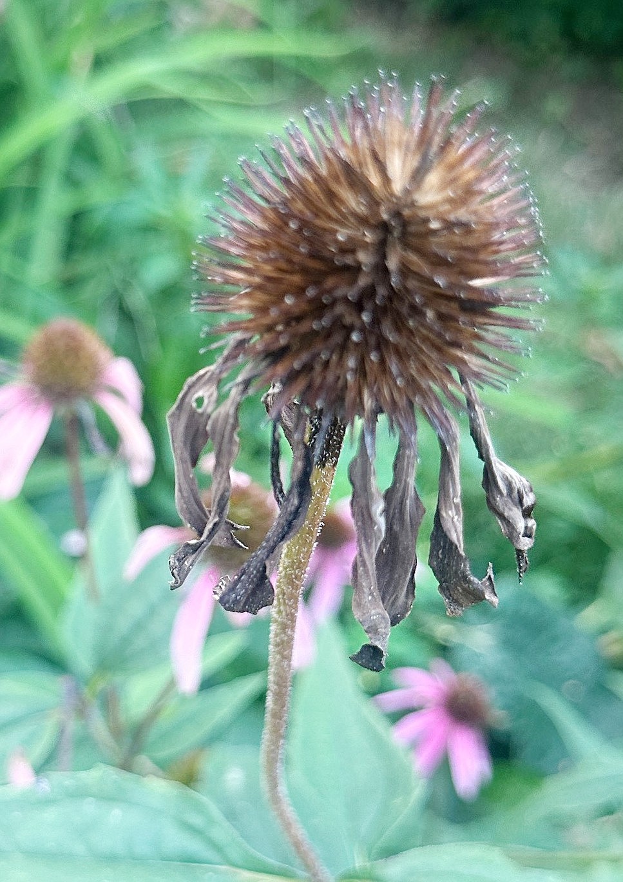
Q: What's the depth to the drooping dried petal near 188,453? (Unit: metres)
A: The camera is 0.157 metres from the drooping dried petal near 188,453.
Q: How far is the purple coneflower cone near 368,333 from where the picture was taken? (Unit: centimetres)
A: Roughly 14.4 centimetres.
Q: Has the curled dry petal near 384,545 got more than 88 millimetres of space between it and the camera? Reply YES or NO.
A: YES
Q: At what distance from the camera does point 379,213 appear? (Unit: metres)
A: About 0.145 metres from the camera.
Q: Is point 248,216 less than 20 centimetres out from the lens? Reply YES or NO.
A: YES
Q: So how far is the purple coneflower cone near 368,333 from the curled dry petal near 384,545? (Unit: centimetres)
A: Around 2.5 centimetres, point to point.
